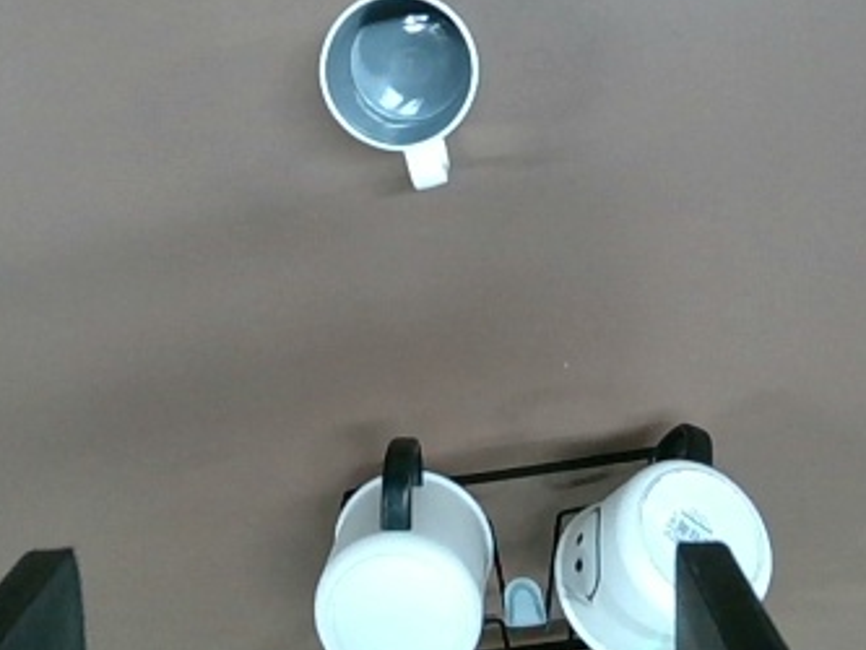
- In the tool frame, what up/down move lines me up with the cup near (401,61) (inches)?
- Up: 3.5 in.
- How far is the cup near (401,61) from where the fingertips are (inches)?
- Approx. 17.2 in.
